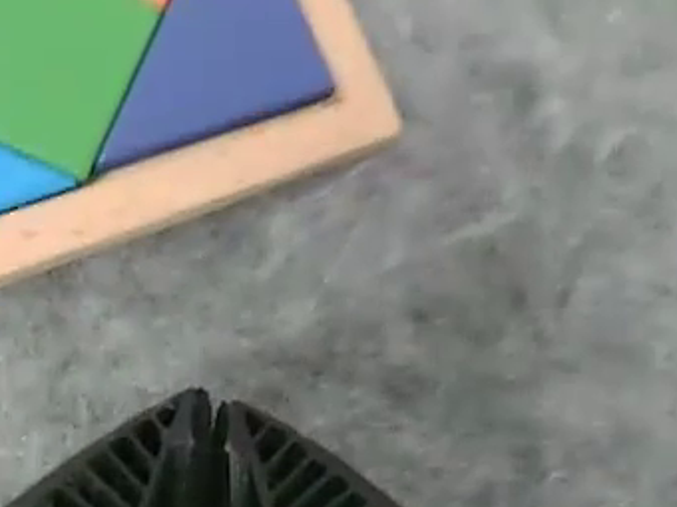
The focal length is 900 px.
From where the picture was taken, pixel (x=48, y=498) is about 10.1 centimeters away.
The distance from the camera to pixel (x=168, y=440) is 11.7 centimeters.
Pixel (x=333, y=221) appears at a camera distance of 18.2 centimeters.
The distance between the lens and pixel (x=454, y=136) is 19.7 centimeters.
